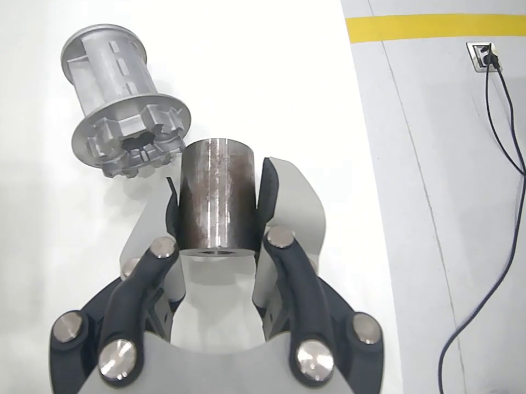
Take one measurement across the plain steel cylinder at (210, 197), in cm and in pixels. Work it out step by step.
Physical size ~ 3.2 cm
Endpoints: (180, 199), (255, 196)
Size in pixels = sqrt((255 - 180)**2 + (199 - 196)**2) = 75 px
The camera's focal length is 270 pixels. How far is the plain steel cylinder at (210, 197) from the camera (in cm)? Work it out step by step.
Distance from the camera = focal length * physical size / size in pixels = 270 * 3.2 / 75 = 11.5 cm
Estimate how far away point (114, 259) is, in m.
0.15
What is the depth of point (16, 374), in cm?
13.8
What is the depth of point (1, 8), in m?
0.18
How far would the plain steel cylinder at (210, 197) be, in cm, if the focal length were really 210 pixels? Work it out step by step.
Distance from the camera = focal length * physical size / size in pixels = 210 * 3.2 / 75 = 9.0 cm
